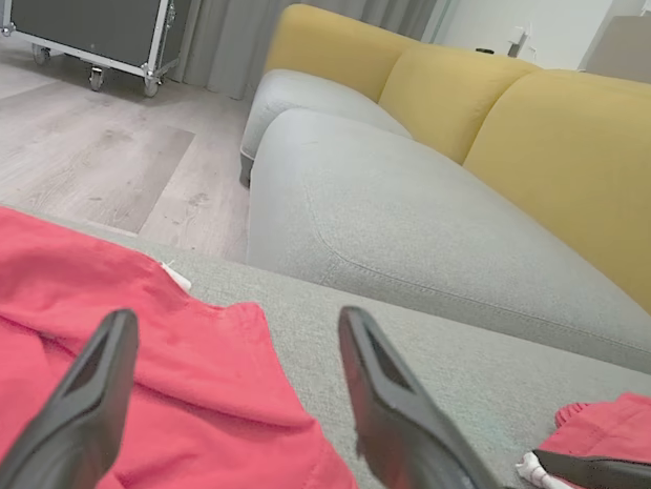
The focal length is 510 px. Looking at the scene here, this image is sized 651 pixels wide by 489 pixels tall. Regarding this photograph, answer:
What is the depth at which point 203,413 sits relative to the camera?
0.203m

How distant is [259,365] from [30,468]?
0.216 metres

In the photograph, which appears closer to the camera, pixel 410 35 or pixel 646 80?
pixel 646 80

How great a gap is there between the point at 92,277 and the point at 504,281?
575 mm

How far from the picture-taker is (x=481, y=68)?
1.796 m

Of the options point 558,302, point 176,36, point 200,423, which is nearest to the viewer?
point 200,423

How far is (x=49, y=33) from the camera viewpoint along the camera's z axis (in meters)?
2.231

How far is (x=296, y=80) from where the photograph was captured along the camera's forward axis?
2228 millimetres

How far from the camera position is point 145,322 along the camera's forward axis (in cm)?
24.4

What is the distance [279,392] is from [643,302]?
83.9cm

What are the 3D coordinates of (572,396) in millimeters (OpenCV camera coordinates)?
(173, 109, 387)

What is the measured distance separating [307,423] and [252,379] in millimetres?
60

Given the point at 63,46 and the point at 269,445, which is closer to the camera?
the point at 269,445

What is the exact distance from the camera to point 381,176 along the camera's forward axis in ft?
3.078

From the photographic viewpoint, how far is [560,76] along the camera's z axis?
1.461 meters

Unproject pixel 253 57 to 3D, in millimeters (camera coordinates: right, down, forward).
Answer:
(-473, -1219, 3419)

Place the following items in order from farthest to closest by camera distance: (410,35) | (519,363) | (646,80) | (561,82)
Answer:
(410,35)
(646,80)
(561,82)
(519,363)

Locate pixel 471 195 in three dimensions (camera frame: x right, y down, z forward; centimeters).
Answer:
(28.1, -9.4, 107.8)

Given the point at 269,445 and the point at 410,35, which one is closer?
the point at 269,445

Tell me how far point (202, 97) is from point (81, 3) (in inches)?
37.15

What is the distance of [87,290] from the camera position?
23.2 cm

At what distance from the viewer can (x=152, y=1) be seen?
225.2cm

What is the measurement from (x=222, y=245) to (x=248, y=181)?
633mm
